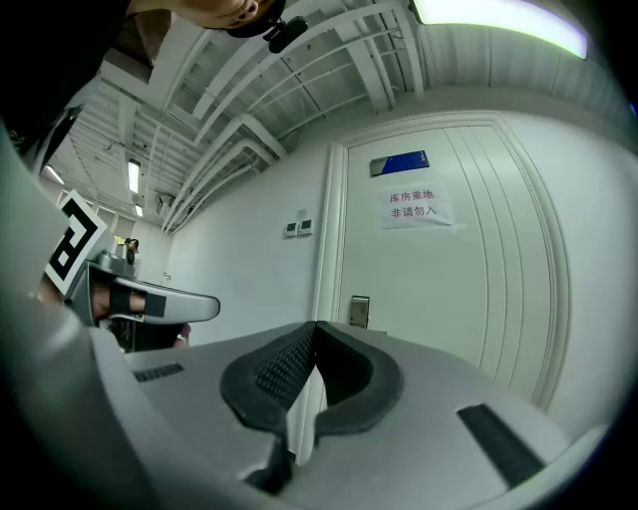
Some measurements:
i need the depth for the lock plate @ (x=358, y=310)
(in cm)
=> 55.9 centimetres, roughly.
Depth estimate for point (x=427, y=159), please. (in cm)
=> The depth is 56.0 centimetres.
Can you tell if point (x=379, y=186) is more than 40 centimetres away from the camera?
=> yes
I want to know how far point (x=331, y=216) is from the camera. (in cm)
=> That's 73.5 centimetres.
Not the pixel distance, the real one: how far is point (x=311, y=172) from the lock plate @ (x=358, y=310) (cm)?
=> Around 86.3 centimetres.
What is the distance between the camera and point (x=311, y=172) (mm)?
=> 935 millimetres from the camera.
